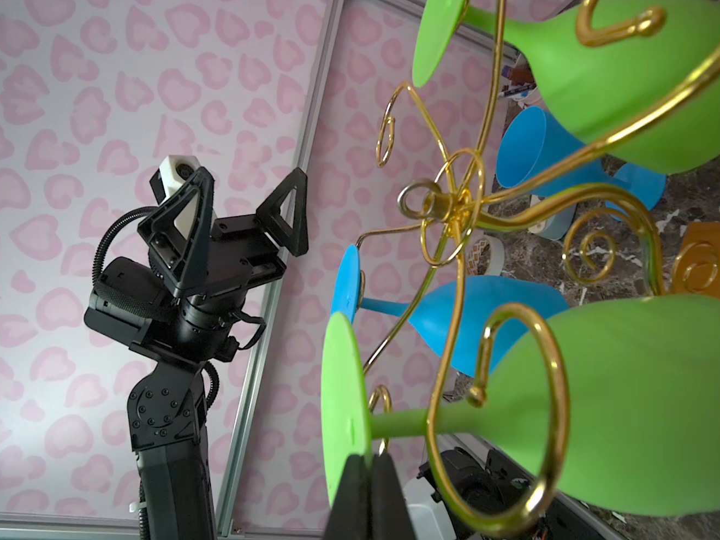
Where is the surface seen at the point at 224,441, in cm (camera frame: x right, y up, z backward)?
(-25.6, -30.1, -69.6)

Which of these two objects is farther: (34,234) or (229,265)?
(34,234)

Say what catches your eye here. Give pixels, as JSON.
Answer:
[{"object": "green wine glass", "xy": [667, 402]}, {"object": "wine glass rack", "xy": [435, 200]}]

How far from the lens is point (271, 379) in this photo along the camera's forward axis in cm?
72.1

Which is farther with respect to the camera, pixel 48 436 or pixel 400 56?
pixel 400 56

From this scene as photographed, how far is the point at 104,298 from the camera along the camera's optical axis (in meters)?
0.347

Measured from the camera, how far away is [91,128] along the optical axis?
2.101 ft

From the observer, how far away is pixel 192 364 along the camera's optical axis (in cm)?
37.6

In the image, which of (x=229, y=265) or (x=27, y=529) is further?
(x=27, y=529)

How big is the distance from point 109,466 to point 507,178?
0.783 m

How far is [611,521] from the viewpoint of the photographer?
38.8 centimetres

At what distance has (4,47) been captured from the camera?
1.988ft

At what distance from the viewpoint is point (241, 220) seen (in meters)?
0.366

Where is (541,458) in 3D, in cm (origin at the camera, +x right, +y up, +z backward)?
(5.6, -5.4, -11.3)

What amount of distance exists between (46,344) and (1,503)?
0.820 ft

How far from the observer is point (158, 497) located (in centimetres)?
34.6

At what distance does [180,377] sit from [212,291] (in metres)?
0.109

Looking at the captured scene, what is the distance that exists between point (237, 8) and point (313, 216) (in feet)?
1.265
